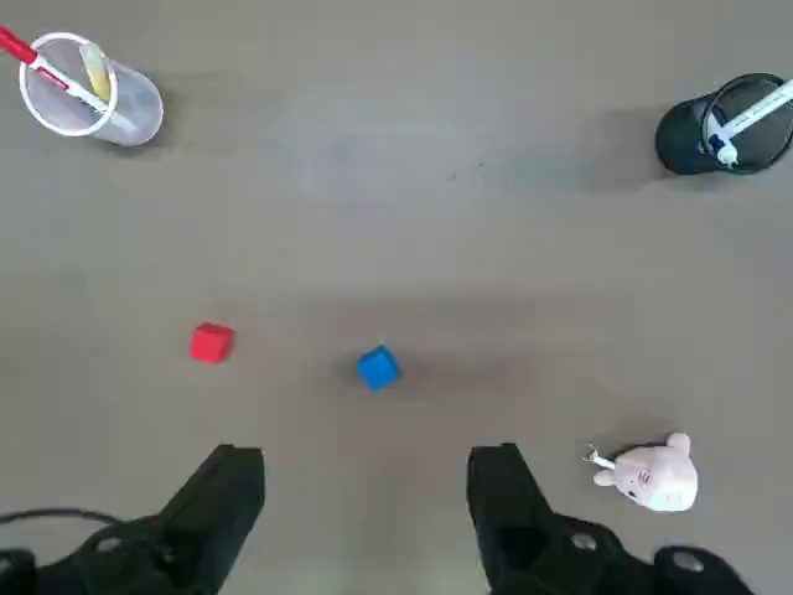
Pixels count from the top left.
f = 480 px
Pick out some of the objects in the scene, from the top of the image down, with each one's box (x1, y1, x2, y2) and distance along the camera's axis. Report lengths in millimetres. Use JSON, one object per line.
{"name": "red and white marker", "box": [0, 26, 109, 114], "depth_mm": 491}
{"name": "white mesh pen holder", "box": [19, 32, 164, 146], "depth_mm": 498}
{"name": "yellow highlighter", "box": [79, 43, 112, 102], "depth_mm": 456}
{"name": "white mesh pen holder", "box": [655, 73, 793, 175], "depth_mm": 450}
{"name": "white marker", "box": [706, 81, 793, 166], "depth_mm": 457}
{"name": "red cube", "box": [191, 322, 234, 364], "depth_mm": 546}
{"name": "blue cube", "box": [357, 346, 400, 390], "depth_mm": 557}
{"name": "pink plush toy", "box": [584, 433, 698, 512], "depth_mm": 573}

